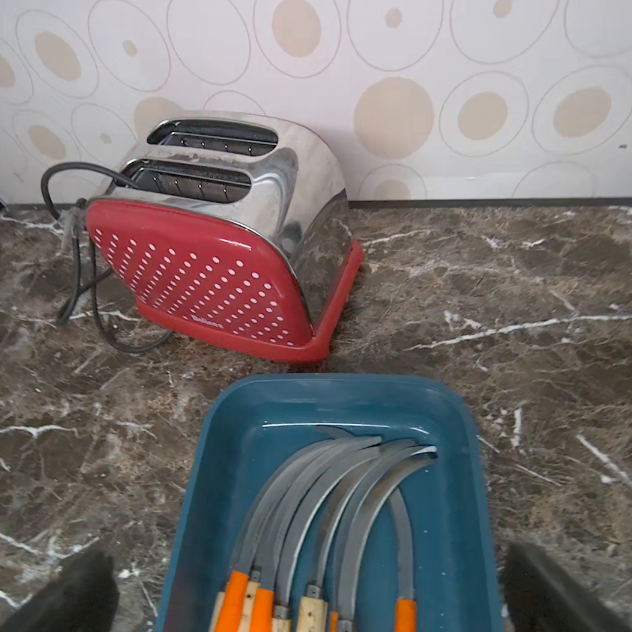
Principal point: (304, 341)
Where would the red dotted toaster be in the camera's coordinate system (x right, y down, z forward)? Give x, y, z in cm. (-7.0, -7.7, 35.0)
